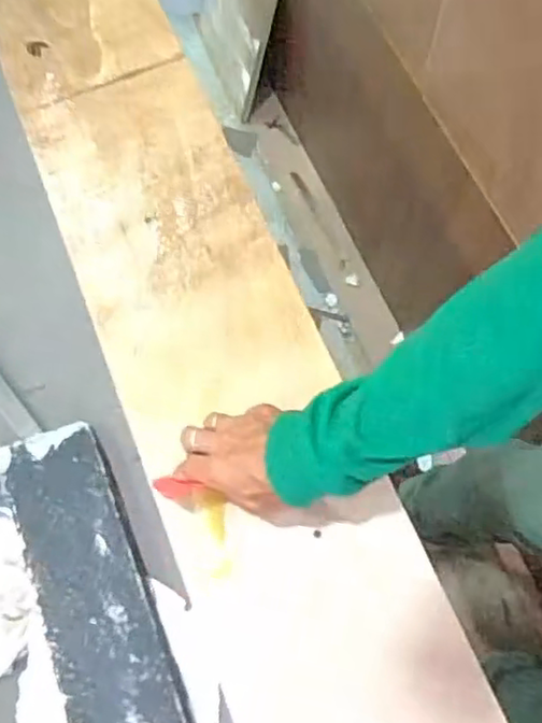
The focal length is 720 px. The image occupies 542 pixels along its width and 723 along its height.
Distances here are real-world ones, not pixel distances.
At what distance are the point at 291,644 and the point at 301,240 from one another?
104.3cm

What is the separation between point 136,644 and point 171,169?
19.00 inches

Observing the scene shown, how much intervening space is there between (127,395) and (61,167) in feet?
0.866

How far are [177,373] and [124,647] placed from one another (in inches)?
10.07

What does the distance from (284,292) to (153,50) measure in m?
0.337

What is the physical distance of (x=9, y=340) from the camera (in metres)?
0.731

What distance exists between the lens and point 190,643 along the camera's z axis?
62.5 centimetres

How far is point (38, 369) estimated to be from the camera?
72.0cm

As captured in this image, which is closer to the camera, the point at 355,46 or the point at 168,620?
the point at 168,620

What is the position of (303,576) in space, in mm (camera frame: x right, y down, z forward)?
(29, 190, 633)

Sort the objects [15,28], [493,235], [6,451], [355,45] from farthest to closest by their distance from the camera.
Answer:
[355,45] > [493,235] > [15,28] > [6,451]

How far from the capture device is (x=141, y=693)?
1.927 feet

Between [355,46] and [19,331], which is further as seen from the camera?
[355,46]

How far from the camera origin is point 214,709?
60.8cm

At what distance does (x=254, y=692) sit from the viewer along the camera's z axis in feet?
1.967

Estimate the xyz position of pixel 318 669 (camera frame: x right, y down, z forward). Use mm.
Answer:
(40, 262, 608)

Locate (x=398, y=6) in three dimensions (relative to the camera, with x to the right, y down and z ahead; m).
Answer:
(0.188, -0.526, 1.086)

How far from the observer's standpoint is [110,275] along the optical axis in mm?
723

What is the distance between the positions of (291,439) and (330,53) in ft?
3.284

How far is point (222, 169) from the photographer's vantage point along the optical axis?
0.774 metres

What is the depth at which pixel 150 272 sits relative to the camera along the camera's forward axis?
73.0cm

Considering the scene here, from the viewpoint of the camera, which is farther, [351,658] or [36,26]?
[36,26]

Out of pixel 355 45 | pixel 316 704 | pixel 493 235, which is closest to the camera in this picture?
pixel 316 704
